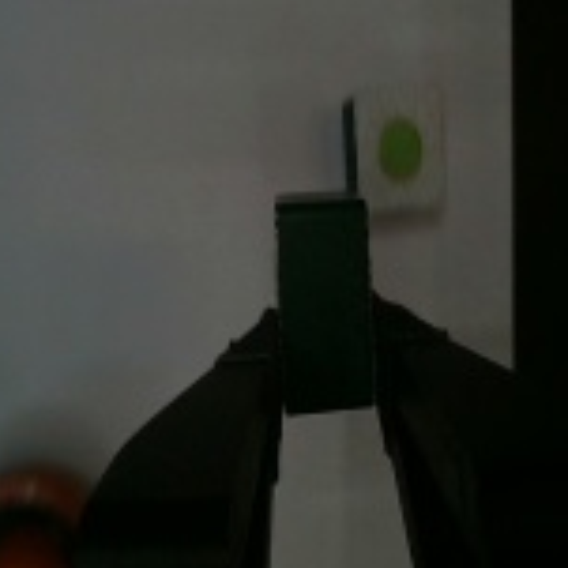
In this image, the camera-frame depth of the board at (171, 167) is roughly 10 in.
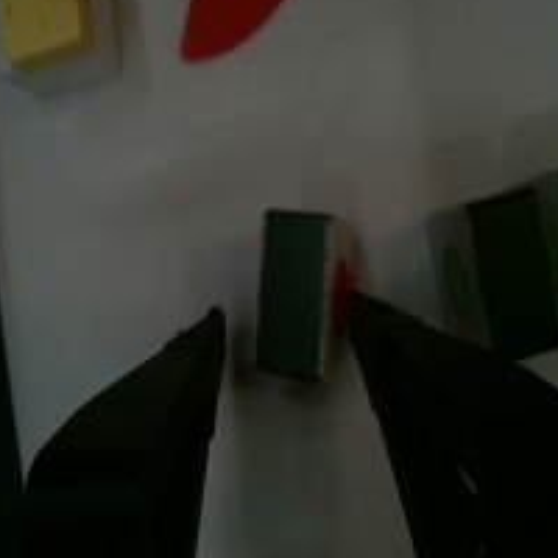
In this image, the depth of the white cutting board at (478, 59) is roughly 6 in.
